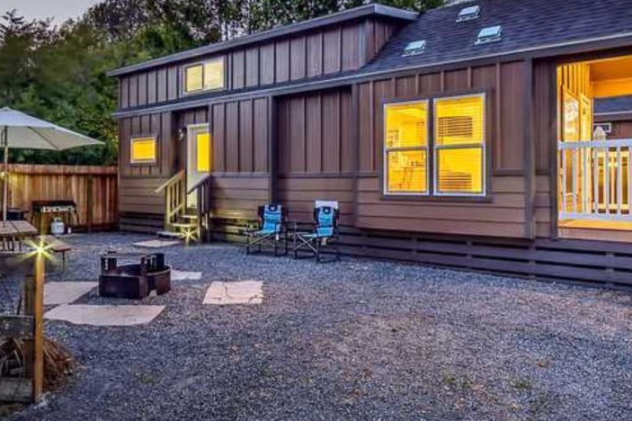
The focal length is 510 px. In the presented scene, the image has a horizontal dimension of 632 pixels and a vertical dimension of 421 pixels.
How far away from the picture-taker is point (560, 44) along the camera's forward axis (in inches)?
226

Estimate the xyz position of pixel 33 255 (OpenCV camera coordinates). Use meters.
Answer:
(-1.49, 0.23, 2.94)

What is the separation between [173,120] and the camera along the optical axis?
1194 cm

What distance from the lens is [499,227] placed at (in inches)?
249

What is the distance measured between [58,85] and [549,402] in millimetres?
18340

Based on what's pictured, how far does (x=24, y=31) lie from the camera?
1835cm

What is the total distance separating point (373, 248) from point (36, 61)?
15.0 metres

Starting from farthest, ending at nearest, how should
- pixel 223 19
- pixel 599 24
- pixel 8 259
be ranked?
pixel 223 19, pixel 599 24, pixel 8 259

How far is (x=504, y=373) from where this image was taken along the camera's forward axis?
3247 mm

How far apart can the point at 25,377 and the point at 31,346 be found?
20cm

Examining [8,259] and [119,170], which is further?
[119,170]

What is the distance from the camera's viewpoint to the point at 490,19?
749cm

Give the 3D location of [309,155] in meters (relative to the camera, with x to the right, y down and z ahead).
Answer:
(-0.07, -0.99, 9.09)

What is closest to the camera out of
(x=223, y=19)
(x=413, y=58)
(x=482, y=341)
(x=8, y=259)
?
(x=8, y=259)

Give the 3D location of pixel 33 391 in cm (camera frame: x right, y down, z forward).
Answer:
(-152, 98, 304)

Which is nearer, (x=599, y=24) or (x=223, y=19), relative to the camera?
(x=599, y=24)

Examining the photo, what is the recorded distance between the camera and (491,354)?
3594 mm

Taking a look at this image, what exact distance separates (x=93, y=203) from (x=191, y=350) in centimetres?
1048

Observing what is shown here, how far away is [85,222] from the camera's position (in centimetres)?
1312

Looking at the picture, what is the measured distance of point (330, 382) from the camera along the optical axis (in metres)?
3.21

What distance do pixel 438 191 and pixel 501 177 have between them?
96 cm

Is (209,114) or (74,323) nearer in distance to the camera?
(74,323)

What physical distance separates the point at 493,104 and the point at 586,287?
2520mm
